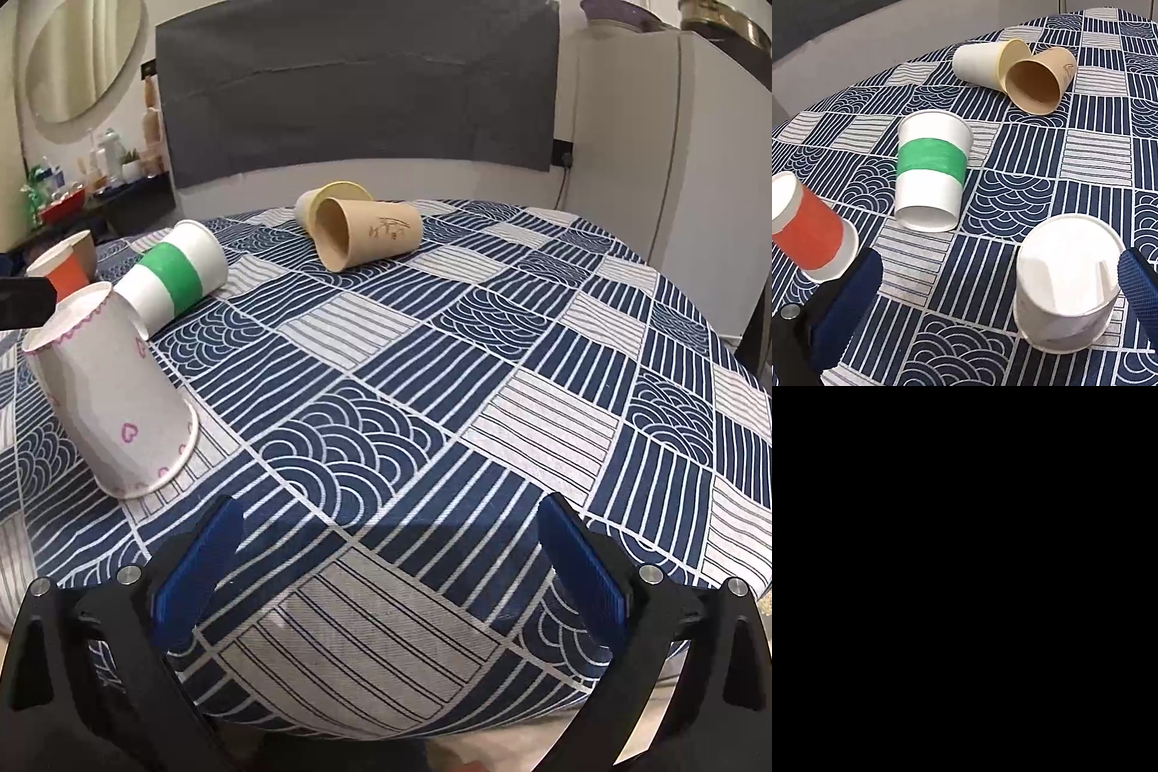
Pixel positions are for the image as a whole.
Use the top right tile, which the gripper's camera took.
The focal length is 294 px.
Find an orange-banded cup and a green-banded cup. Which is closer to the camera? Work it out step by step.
Orange-banded cup: pixel (807, 227), depth ≈ 19.2 cm
Green-banded cup: pixel (931, 173), depth ≈ 22.4 cm
Compare the depths: 19.2 < 22.4
Closer to the camera: orange-banded cup
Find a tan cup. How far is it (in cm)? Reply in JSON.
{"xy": [1040, 85], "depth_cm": 34.6}
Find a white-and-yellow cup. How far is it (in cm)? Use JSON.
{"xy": [985, 63], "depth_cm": 34.0}
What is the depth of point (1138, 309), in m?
0.088
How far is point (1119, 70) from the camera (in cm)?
39.6
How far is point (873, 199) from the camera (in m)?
0.285
